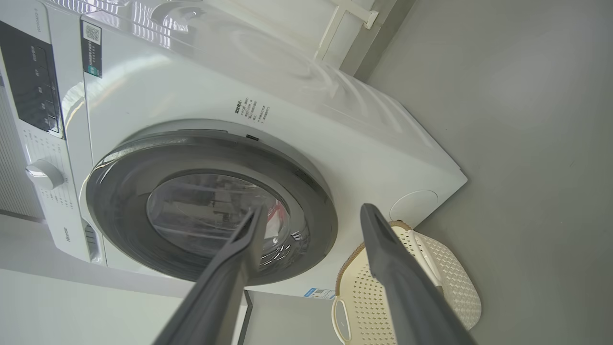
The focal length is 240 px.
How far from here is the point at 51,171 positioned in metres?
0.387

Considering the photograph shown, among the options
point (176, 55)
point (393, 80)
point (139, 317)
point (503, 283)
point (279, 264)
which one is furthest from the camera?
point (139, 317)

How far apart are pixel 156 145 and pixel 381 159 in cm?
34.9

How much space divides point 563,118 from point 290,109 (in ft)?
1.451

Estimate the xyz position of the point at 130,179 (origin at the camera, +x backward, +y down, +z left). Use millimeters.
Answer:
(-365, 13, 274)

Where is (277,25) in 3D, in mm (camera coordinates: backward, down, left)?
(-924, -583, 107)

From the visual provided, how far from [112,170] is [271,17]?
842mm

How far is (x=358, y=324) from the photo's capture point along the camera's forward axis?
0.514 meters

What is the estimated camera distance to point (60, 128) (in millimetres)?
345

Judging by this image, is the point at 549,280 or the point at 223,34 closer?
the point at 549,280

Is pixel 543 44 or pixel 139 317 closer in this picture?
pixel 543 44

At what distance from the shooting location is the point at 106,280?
148.2 cm

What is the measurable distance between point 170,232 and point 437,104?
2.376ft

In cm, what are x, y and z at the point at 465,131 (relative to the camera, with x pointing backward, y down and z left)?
(-52.1, -9.1, -36.6)

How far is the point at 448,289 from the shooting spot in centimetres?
33.5

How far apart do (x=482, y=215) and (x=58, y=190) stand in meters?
0.808

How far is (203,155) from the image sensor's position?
0.337 metres

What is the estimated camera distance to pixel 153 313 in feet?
4.759

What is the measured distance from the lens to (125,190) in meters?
0.380

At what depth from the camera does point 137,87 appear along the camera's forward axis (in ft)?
1.021

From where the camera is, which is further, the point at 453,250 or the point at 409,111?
the point at 409,111

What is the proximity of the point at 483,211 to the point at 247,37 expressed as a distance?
59.8cm

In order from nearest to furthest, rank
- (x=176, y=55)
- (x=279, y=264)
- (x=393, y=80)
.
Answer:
(x=176, y=55)
(x=279, y=264)
(x=393, y=80)
